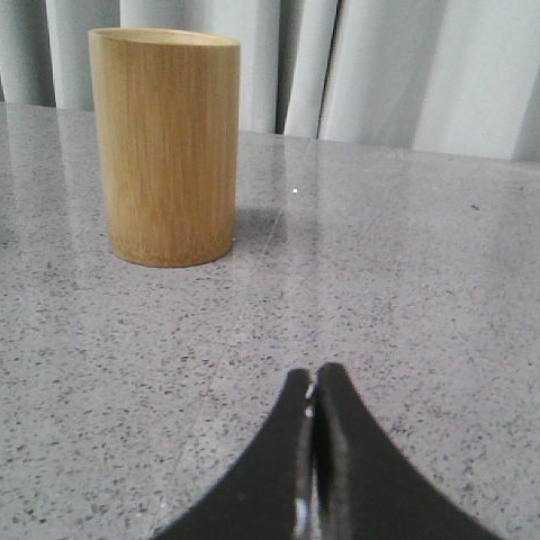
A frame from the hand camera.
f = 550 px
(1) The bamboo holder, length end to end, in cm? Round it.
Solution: 15 cm
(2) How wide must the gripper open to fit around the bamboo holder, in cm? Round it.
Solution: 8 cm
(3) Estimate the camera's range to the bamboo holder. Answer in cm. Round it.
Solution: 29 cm
